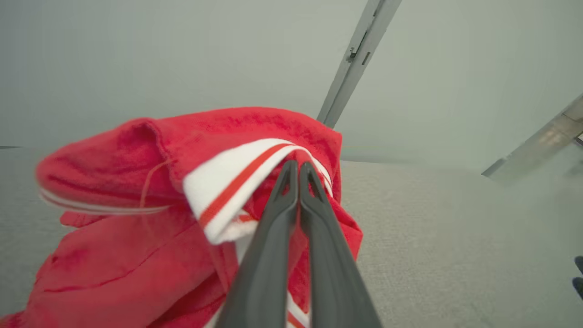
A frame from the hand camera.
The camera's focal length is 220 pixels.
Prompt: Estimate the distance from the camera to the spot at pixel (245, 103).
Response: Looks like 55.8cm.

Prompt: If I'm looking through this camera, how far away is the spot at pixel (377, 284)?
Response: About 27.1cm from the camera.

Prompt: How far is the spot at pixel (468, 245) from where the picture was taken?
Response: Depth: 39.0cm.

